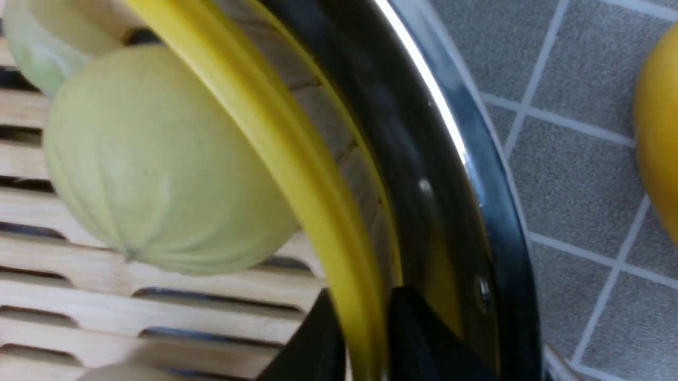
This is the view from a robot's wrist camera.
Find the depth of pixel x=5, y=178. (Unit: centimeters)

Approximately 15.7 cm.

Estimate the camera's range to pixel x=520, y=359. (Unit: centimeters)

Approximately 10.2 cm.

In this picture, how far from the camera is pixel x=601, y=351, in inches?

Approximately 6.4 in.

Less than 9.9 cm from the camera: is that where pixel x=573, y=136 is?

No.

